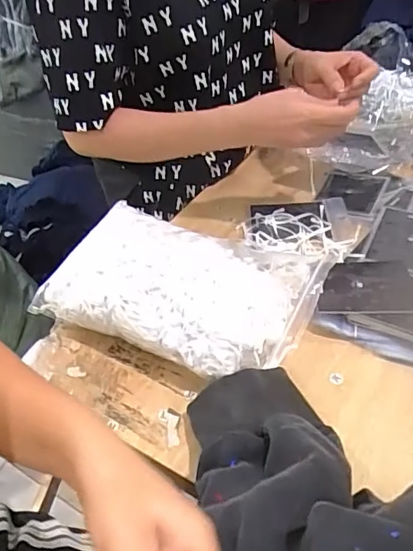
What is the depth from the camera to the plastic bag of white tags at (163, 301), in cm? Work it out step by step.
Edges: (58, 266), (306, 324)
True size across the line of sight ~ 26.8 cm
Size in pixels = sqrt((306 - 58)**2 + (324 - 266)**2) = 255 px
Focal length ~ 500 px
Depth = focal length * true size / size in pixels = 500 * 26.8 / 255 = 52.5 cm
